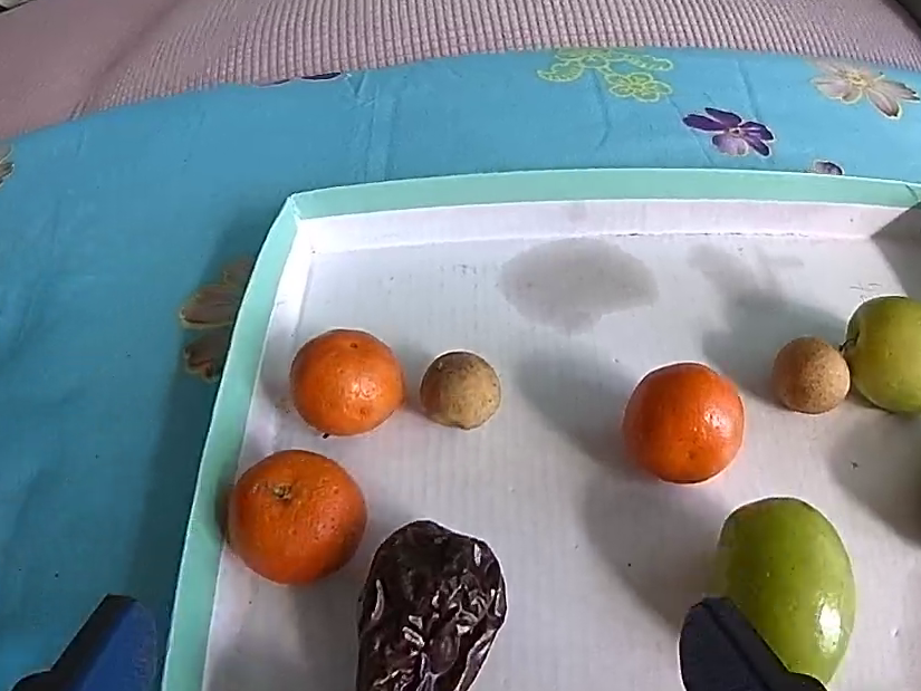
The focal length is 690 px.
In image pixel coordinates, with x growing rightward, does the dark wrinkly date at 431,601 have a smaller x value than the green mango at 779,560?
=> yes
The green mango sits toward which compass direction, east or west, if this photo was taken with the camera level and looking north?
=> east
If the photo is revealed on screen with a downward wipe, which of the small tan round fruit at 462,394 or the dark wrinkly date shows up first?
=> the small tan round fruit
